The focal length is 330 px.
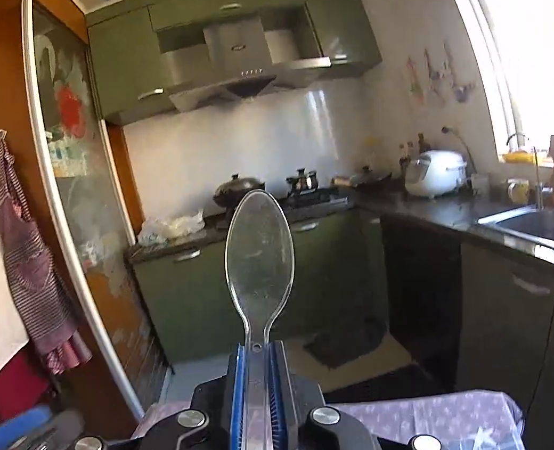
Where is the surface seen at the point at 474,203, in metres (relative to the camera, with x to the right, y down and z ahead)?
(0.820, -0.118, 1.187)

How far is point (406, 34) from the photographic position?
1610 mm

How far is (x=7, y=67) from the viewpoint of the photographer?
2.980 feet

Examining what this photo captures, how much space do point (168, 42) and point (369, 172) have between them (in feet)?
5.01

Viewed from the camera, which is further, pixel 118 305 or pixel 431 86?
pixel 431 86

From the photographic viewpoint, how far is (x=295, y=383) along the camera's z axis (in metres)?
0.09

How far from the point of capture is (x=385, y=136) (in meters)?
2.15

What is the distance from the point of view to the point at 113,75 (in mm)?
1622

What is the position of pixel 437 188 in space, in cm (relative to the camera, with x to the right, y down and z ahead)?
(75.3, -19.5, 141.8)

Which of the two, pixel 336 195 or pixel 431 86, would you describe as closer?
pixel 431 86

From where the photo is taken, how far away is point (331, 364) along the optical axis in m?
1.64

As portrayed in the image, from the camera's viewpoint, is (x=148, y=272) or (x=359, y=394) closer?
(x=359, y=394)

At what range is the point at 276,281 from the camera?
0.13 metres

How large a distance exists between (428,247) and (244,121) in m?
1.50

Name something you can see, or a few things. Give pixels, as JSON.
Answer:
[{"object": "clear spoon", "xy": [258, 264]}]

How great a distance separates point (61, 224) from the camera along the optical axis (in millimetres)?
1019

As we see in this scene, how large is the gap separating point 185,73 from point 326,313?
180.3 centimetres

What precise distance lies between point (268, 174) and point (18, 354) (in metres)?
1.81
